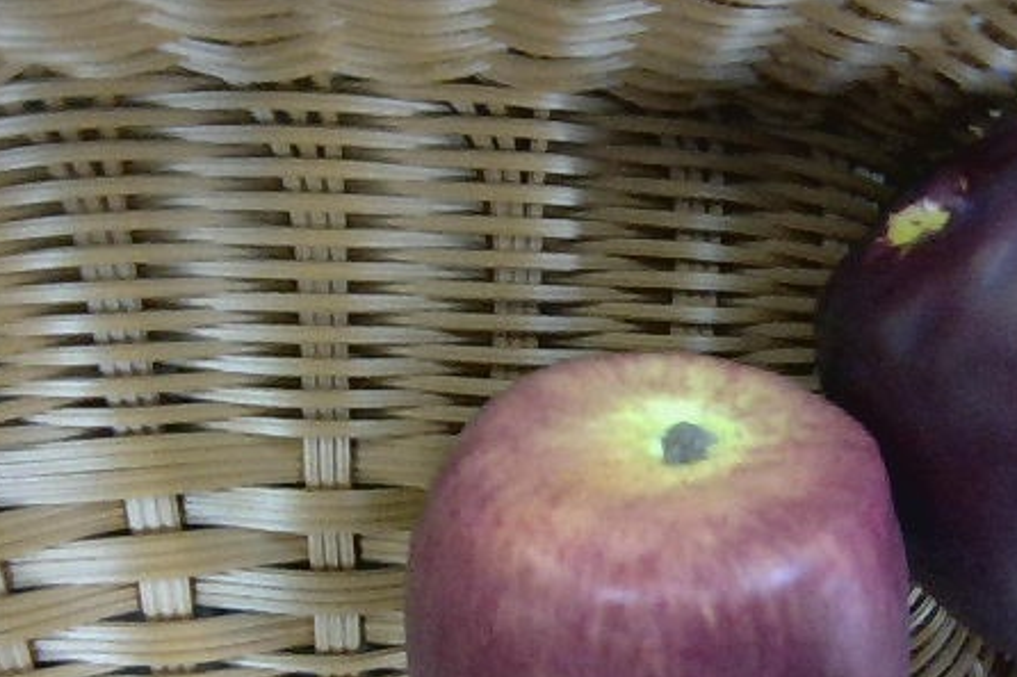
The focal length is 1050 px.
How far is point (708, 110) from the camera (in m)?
0.19
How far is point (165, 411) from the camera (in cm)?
18.2
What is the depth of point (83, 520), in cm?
18.6
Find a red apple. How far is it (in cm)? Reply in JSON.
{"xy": [657, 596], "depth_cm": 13.1}
